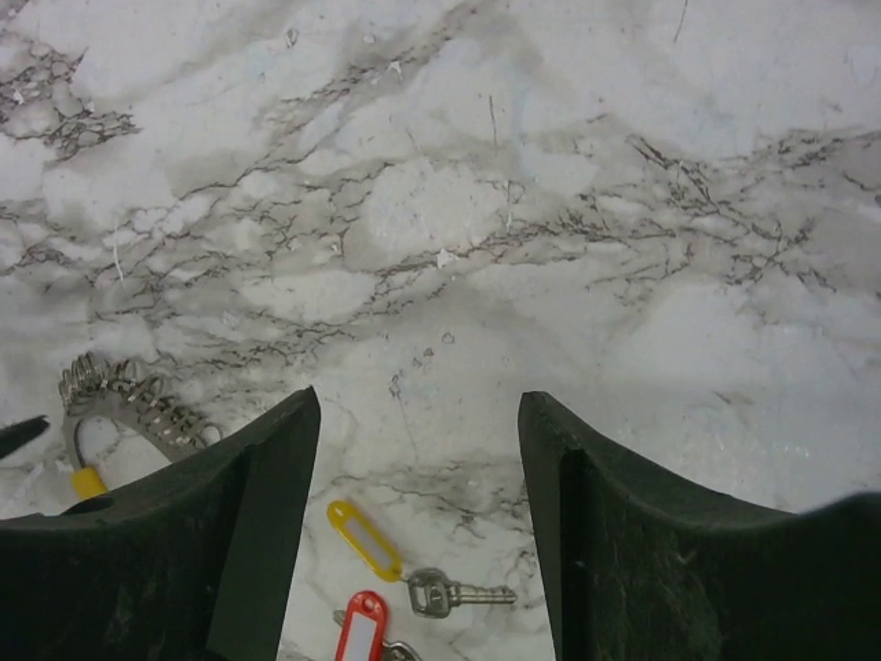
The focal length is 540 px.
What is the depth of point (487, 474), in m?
0.253
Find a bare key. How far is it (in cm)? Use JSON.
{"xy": [435, 595], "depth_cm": 26.6}
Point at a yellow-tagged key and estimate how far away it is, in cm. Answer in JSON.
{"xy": [377, 551], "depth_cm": 26.4}
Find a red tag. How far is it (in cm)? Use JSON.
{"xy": [362, 634], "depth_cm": 27.4}
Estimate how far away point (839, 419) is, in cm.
20.9
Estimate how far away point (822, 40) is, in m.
0.200
